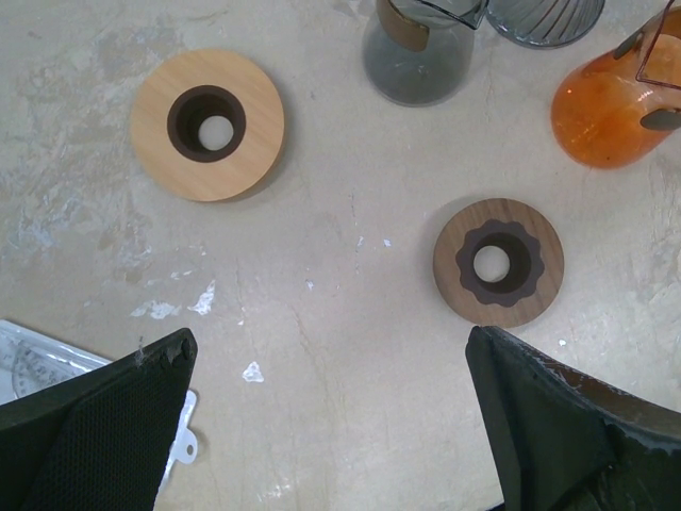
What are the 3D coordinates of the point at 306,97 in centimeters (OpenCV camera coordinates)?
(-2.7, -13.1, 38.3)

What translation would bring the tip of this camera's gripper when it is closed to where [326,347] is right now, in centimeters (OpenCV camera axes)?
(-1.1, 4.8, 22.4)

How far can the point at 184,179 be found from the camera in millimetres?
358

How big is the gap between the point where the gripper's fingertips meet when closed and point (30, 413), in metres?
0.085

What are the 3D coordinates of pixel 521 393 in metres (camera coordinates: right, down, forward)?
(0.047, 0.036, 0.116)

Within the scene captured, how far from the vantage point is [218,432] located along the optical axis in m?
0.373

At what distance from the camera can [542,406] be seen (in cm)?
10.2

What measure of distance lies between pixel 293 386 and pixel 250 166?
178mm

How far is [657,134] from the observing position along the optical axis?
0.303m

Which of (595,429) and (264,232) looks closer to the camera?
(595,429)

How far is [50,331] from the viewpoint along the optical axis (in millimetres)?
383

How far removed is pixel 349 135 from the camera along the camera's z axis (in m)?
0.380

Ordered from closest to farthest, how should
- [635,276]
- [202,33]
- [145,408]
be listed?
[145,408] < [635,276] < [202,33]

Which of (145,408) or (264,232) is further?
(264,232)

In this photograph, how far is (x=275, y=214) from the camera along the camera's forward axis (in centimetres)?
37.9

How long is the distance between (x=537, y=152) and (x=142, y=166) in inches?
12.94

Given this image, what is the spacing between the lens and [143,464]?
0.115 m

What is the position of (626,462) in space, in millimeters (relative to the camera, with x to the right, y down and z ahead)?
(45, 33, 69)

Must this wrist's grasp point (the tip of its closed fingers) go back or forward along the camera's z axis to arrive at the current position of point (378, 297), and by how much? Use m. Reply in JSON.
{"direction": "forward", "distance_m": 0.224}

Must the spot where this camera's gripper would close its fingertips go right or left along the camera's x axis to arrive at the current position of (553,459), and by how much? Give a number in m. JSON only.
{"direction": "right", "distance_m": 0.046}

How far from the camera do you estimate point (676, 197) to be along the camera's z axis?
365 mm

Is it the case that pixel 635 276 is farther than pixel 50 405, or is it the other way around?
pixel 635 276

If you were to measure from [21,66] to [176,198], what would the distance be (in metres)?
0.174

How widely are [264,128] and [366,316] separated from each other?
0.168 m

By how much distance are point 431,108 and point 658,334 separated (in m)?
0.265

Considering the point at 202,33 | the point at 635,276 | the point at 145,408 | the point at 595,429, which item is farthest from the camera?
the point at 202,33
